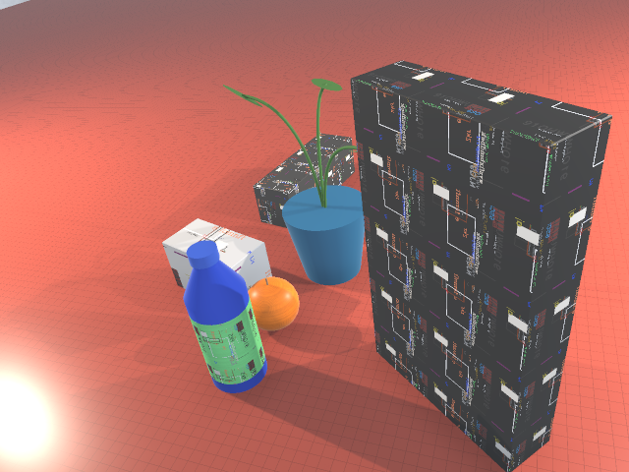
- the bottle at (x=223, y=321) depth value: 52.5 centimeters
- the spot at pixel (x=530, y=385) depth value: 41.1 centimeters
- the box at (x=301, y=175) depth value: 84.0 centimeters
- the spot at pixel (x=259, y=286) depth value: 63.6 centimeters
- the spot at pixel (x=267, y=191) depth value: 82.3 centimeters
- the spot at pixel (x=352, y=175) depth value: 96.4 centimeters
